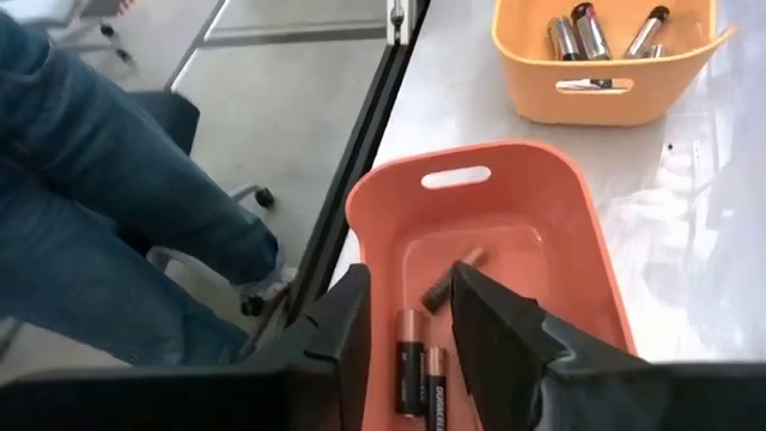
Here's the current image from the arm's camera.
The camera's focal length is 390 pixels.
jaw tips to the salmon-coloured bin seen at x=563, y=228 forward along the gripper's axis (centimeters): 7
fingertip-to-salmon-coloured bin seen at x=563, y=228 lateral offset (centimeters; positive means right): 7
